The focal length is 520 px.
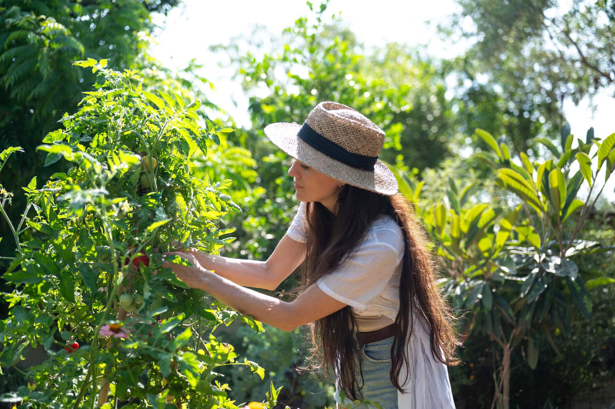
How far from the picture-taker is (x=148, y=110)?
1284mm

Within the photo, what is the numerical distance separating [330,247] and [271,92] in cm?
432

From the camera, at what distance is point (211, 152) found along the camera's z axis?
14.4ft

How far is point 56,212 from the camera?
1.39 meters

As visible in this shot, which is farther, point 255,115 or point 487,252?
point 255,115

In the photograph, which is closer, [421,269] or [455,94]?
[421,269]

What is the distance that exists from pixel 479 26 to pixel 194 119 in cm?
794

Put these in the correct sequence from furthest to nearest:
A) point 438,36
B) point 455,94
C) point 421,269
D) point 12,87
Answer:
1. point 455,94
2. point 438,36
3. point 12,87
4. point 421,269

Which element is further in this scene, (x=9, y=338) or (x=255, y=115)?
(x=255, y=115)

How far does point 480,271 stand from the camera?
351 centimetres

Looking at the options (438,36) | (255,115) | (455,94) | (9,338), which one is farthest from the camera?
(455,94)

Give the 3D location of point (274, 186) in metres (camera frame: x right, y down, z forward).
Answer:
(-0.36, -0.20, 5.71)

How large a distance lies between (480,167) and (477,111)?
2.94 m

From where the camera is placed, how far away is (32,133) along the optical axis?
10.3 ft

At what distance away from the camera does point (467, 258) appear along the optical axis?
3.56m

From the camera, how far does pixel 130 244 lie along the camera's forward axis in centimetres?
131

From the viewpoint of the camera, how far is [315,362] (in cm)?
212

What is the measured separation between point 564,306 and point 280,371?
191 cm

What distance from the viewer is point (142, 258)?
1230 mm

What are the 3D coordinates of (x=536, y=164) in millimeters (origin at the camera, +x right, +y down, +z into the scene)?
(1592, -281, 3596)

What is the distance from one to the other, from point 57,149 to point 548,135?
12981 mm

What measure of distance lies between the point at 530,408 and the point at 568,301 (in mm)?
1201

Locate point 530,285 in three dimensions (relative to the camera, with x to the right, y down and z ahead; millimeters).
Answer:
(1450, 529, 3359)
